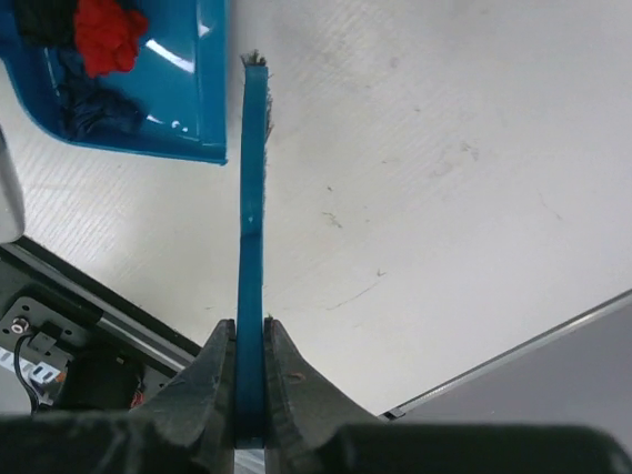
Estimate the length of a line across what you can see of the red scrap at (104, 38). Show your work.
Actual size ≈ 3.2 cm
Edges: (74, 38), (138, 38)
Size in pixels = 138 - 74 = 64 px
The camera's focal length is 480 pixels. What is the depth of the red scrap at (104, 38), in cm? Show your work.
Depth = focal length · actual size / size in pixels = 480 · 3.2 / 64 = 24.0 cm
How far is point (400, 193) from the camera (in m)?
0.313
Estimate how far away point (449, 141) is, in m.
0.289
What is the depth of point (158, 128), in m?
0.295
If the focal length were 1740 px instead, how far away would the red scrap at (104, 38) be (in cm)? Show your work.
Depth = focal length · actual size / size in pixels = 1740 · 3.2 / 64 = 87.0 cm
